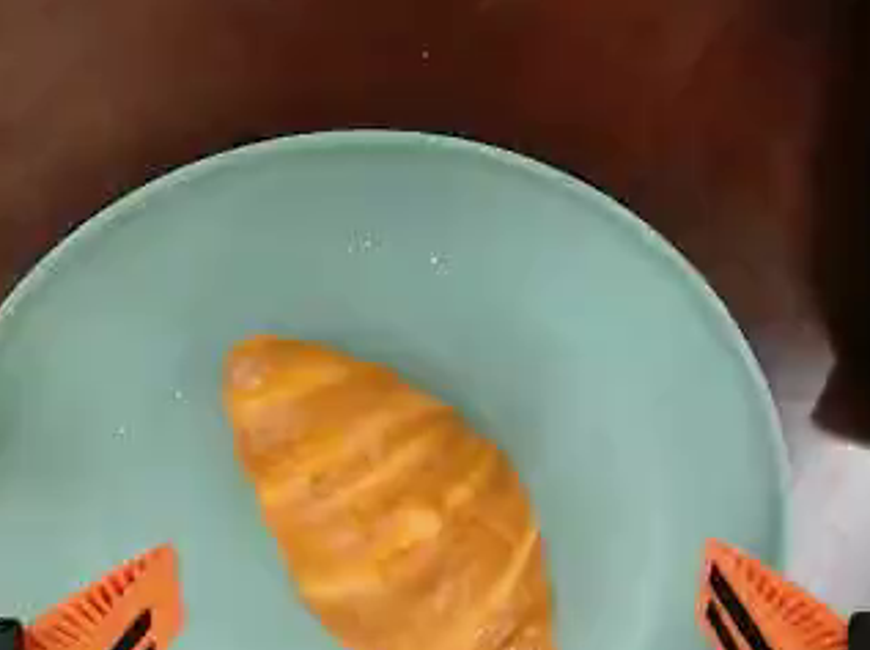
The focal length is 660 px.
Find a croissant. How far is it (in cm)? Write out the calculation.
Location: (399, 514)
Edges: (298, 583), (514, 475)
Apparent span = √((514 − 298)² + (583 − 475)²) = 241 px
Actual span ≈ 6.3 cm
Depth = focal length × actual span / apparent span = 660 × 6.3 / 241 = 17.3 cm
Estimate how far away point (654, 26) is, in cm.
18.5
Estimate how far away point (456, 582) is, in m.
0.167
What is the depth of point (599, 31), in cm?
18.4
